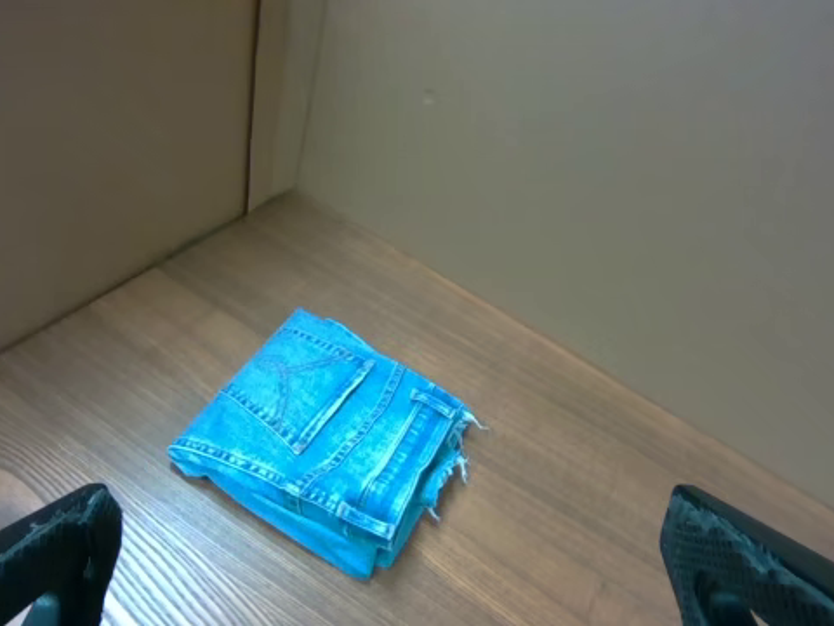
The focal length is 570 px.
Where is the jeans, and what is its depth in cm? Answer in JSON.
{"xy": [327, 435], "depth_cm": 55.3}
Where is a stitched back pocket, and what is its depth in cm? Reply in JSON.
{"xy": [296, 381], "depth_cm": 58.6}
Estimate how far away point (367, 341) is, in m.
0.707
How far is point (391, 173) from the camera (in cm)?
78.2
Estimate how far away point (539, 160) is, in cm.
65.8
